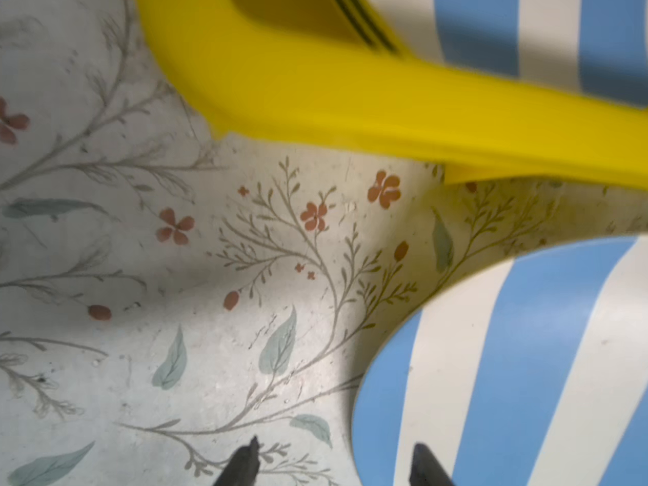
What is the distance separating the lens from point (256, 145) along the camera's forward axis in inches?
5.75

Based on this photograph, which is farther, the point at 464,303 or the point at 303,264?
the point at 303,264

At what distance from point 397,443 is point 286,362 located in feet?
0.205

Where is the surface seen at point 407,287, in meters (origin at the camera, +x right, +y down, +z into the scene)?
(0.042, 0.021, 0.171)

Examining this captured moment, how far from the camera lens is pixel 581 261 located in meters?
0.118

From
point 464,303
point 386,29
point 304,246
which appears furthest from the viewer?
point 304,246

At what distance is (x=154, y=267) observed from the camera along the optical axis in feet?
0.458

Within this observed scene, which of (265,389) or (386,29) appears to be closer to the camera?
(386,29)

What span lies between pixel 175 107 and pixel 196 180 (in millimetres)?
26

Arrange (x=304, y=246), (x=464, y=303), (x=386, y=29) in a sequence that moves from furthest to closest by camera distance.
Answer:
(x=304, y=246) > (x=464, y=303) > (x=386, y=29)

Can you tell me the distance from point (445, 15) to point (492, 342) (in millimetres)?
111

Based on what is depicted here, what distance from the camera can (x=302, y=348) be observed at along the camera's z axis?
0.522 feet

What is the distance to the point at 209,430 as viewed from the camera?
0.151 metres

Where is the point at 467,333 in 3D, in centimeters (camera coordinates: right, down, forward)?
(5.7, 3.4, 13.4)

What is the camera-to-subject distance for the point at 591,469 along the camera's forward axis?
15.2 centimetres

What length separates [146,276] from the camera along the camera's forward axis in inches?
5.47

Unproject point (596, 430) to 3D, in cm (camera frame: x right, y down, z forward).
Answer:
(12.1, 7.8, 14.6)

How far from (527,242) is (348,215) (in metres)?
0.106

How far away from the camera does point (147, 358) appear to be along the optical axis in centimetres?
14.2

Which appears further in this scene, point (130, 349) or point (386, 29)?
point (130, 349)

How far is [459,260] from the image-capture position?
0.582 ft

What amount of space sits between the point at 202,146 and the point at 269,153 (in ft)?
0.087

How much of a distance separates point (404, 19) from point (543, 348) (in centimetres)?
12.4
